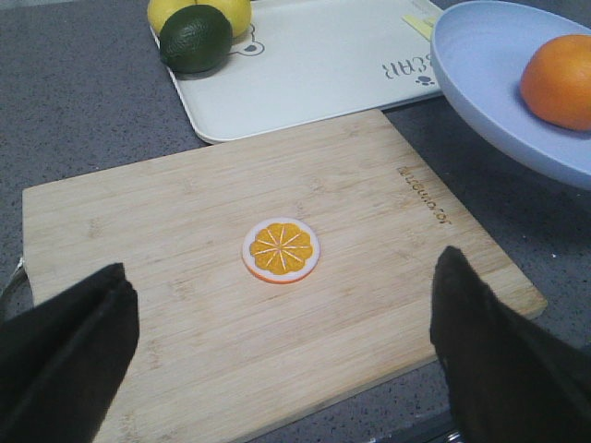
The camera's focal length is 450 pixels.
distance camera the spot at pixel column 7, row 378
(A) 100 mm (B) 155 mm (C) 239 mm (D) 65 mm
(D)
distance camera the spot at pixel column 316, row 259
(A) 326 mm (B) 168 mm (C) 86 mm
(A)
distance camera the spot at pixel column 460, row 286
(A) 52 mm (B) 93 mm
(B)
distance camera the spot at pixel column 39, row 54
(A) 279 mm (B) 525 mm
(B)
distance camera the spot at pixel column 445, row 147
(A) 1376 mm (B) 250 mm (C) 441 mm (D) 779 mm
(C)
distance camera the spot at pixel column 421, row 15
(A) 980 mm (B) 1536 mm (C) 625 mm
(C)
